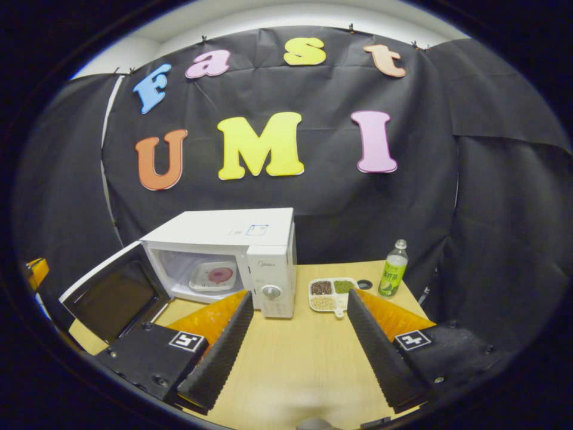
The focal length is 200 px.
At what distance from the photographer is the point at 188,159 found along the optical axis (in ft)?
2.26

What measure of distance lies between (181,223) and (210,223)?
0.12 m

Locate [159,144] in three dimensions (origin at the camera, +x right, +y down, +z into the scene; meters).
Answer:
(-0.586, -0.367, 0.673)

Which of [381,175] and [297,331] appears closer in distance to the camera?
[297,331]

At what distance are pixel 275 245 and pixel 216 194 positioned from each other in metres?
0.50

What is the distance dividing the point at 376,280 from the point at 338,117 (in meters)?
0.72

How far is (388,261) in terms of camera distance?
442mm

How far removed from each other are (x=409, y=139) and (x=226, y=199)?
83.9cm

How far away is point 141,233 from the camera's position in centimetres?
83.0

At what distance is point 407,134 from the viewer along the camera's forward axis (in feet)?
2.03

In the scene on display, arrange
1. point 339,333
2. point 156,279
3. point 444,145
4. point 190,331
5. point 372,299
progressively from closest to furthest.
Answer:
point 190,331, point 372,299, point 339,333, point 156,279, point 444,145

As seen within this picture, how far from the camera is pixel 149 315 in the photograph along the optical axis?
37.2 centimetres

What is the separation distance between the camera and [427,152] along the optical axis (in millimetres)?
623

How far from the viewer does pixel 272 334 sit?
0.39 m

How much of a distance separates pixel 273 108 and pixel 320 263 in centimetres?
79.1

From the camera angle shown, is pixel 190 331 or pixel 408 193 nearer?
pixel 190 331

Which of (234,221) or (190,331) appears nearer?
(190,331)

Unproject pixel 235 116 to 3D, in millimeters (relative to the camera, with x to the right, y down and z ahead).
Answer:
(-220, -473, 690)

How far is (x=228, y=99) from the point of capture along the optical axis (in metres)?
0.66

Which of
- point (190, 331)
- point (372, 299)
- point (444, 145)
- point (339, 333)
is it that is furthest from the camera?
point (444, 145)

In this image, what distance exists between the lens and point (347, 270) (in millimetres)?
655

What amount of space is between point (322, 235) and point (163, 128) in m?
0.88

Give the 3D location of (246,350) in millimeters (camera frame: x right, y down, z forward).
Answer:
(-98, 358, 330)
